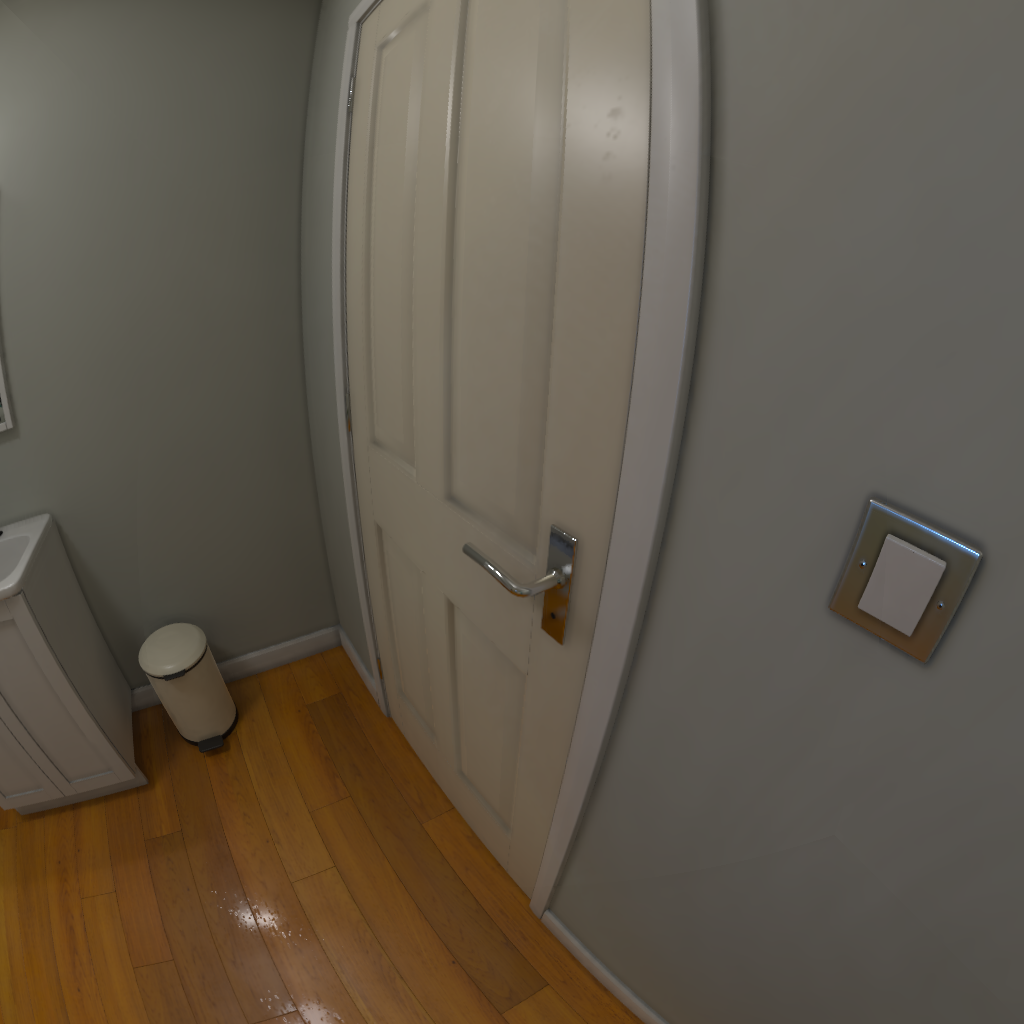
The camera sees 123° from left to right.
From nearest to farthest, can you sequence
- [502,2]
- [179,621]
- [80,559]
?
[502,2] < [80,559] < [179,621]

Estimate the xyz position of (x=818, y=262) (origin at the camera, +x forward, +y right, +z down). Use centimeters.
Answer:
(23.1, 19.5, -15.9)

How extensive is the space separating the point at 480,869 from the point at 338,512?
3.578 feet

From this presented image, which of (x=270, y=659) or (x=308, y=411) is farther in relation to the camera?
(x=270, y=659)

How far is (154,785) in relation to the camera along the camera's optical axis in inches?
41.98

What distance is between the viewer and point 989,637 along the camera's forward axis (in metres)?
0.183

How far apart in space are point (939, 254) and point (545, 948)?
4.584 feet

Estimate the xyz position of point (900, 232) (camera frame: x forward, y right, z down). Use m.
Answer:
(0.180, 0.228, -0.164)

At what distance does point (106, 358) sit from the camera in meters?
0.941

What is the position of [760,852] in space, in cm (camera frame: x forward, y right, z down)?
(35.9, 25.7, 35.3)

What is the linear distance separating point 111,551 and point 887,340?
5.775 ft

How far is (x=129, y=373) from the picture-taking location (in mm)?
1003

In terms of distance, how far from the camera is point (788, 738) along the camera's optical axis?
325mm

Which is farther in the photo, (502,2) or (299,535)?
(299,535)

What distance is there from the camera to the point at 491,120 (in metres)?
0.433

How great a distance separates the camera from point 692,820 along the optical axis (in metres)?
0.436

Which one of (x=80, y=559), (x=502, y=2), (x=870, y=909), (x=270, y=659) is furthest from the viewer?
(x=270, y=659)

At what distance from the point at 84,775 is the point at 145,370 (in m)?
1.236

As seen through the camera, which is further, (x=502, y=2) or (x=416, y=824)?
(x=416, y=824)

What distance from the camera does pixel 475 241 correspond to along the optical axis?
1.708ft

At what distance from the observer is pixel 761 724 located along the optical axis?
347mm

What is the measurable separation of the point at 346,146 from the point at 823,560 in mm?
1101

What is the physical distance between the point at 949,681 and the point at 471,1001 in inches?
46.96
